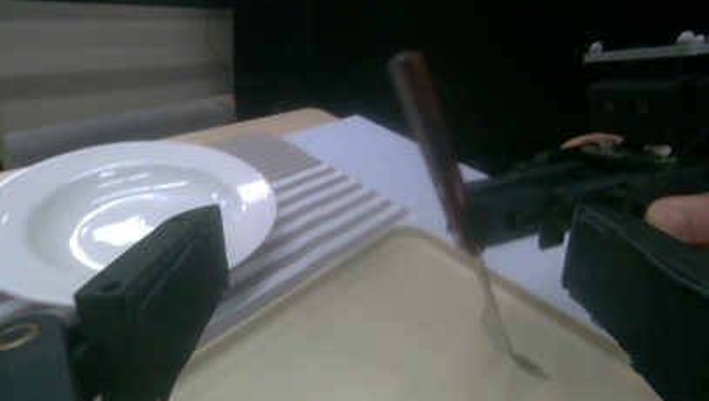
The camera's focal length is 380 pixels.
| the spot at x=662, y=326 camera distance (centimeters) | 6.6 |
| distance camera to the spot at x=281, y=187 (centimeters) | 42.4 |
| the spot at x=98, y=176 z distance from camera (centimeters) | 34.3 |
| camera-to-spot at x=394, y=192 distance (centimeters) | 45.8 |
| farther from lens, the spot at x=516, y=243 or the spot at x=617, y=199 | spot at x=516, y=243 |
